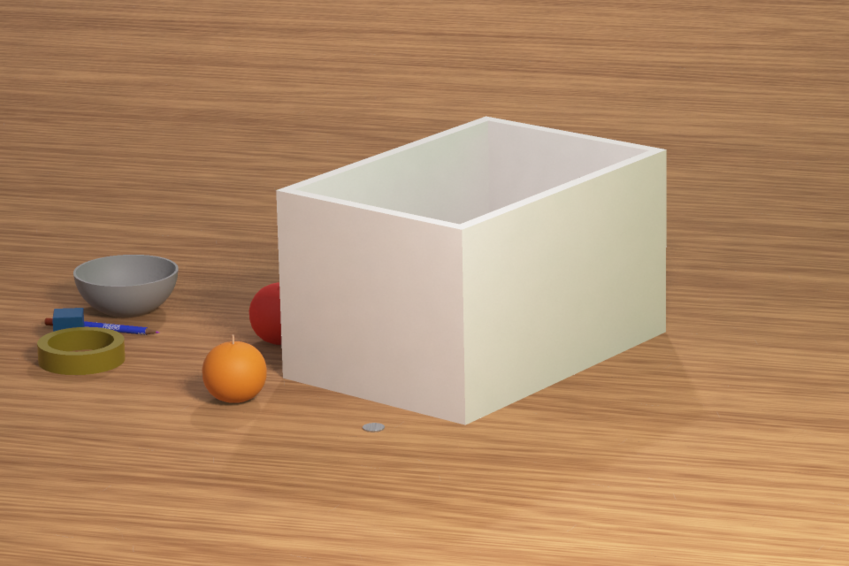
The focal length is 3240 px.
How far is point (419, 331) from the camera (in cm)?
350.1
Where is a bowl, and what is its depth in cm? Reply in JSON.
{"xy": [126, 283], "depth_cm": 393.1}
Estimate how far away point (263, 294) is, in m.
3.733
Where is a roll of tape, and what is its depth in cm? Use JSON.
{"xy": [83, 362], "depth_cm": 366.9}
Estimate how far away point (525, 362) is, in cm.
356.2
